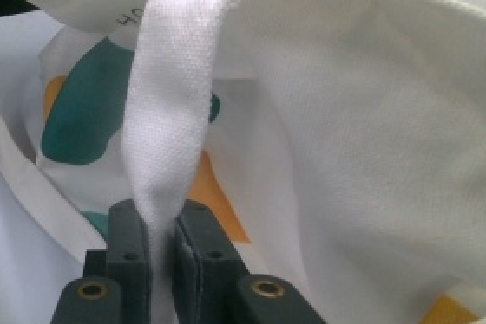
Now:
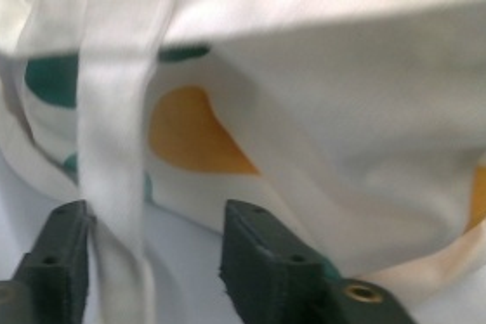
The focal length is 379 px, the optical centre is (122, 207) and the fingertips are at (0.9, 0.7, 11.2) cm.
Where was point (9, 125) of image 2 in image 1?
[21, 163]
